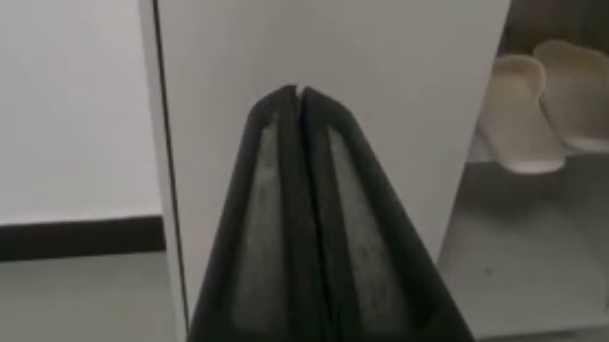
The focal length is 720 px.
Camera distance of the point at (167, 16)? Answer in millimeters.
Depth: 511 millimeters.
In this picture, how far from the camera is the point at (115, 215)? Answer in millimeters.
Looks like 1094 millimeters.
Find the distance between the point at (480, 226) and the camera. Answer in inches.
Looks like 40.8 inches.
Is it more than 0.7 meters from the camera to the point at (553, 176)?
yes
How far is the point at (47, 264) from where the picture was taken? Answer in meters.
I'd estimate 1.119 meters.
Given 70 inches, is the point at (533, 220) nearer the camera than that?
yes
